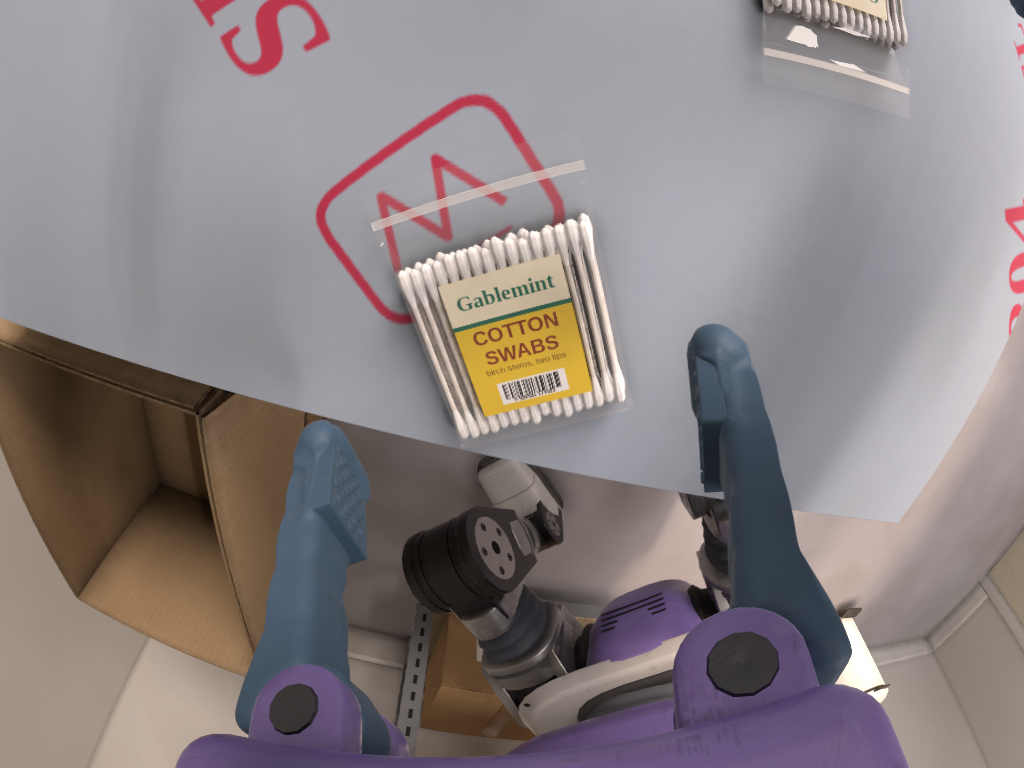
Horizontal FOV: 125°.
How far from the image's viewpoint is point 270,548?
353mm

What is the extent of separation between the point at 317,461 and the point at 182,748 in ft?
4.297

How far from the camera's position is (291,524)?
0.100 metres

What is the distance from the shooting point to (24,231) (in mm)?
147

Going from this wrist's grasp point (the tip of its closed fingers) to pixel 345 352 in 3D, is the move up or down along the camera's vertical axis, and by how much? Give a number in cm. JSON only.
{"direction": "up", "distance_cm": 2.2}

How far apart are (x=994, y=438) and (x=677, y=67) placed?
167.0 centimetres

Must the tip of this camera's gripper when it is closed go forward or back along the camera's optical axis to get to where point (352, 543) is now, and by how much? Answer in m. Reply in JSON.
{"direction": "back", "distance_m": 0.026}

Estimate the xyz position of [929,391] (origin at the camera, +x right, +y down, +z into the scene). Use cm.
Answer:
(23.9, 0.4, 19.4)

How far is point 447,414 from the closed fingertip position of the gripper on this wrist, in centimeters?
7.0

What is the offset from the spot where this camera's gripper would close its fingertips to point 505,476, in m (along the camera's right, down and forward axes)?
(-0.013, 0.161, 0.715)

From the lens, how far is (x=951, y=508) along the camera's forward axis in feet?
3.405

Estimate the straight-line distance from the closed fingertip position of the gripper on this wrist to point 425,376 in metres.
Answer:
0.067

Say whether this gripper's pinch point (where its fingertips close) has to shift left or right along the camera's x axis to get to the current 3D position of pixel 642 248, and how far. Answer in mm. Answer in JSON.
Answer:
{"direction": "right", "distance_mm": 47}

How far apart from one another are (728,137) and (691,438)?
131mm

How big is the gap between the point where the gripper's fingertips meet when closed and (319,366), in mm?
100

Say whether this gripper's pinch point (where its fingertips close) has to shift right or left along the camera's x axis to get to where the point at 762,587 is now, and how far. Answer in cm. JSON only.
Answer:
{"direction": "right", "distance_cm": 3.5}

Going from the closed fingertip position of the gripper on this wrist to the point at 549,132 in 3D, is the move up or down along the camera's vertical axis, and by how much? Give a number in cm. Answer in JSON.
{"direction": "up", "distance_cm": 9.5}

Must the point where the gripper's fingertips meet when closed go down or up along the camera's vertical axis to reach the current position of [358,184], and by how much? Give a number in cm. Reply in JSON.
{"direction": "up", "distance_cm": 8.1}

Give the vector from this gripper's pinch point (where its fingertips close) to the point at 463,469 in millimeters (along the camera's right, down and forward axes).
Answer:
(-96, 159, 773)

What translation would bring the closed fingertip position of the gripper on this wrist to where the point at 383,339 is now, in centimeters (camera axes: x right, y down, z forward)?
(-5.2, -2.7, 4.7)
